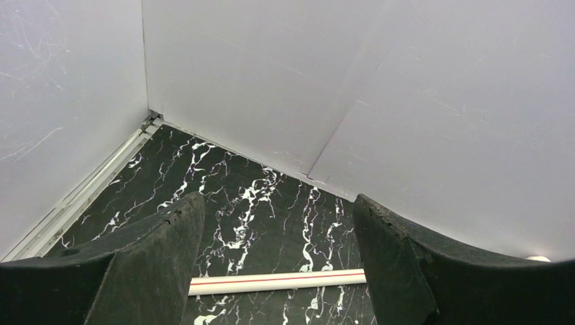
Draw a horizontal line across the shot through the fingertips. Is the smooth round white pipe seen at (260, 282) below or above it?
Below.
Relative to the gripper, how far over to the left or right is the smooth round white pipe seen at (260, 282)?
Left: 3.2 centimeters.
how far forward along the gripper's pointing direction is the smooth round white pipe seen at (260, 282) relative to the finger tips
Approximately 7.4 centimeters.
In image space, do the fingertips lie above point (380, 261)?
Yes.
